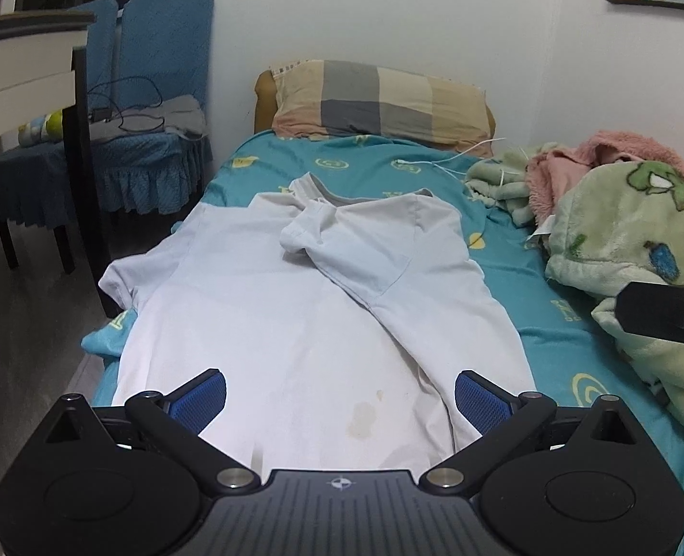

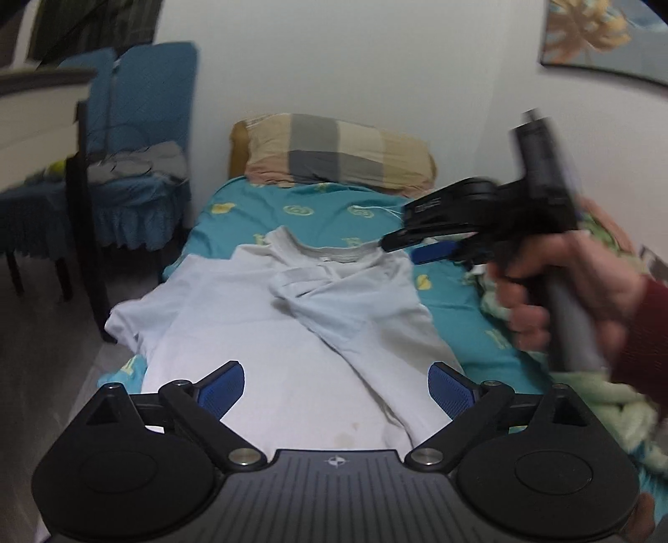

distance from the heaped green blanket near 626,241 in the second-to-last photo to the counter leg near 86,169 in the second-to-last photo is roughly 38.8 inches
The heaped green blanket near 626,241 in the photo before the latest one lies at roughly 14.5 inches from the camera.
